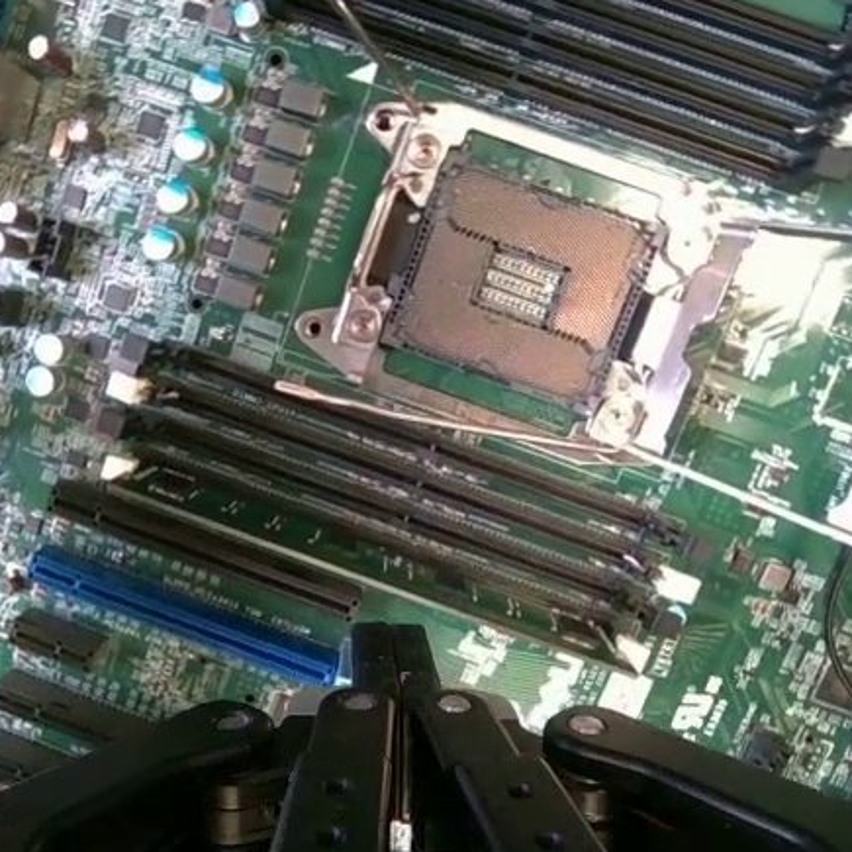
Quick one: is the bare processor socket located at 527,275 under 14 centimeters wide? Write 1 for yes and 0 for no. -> 1
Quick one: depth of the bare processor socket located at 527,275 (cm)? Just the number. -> 20.0
